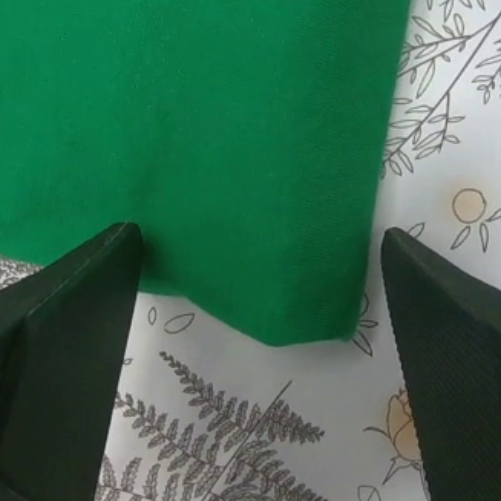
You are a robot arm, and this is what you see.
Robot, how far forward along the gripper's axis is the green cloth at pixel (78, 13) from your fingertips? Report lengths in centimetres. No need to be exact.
4
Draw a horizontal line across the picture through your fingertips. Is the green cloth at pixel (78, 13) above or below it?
above
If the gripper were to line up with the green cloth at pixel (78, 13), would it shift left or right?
left
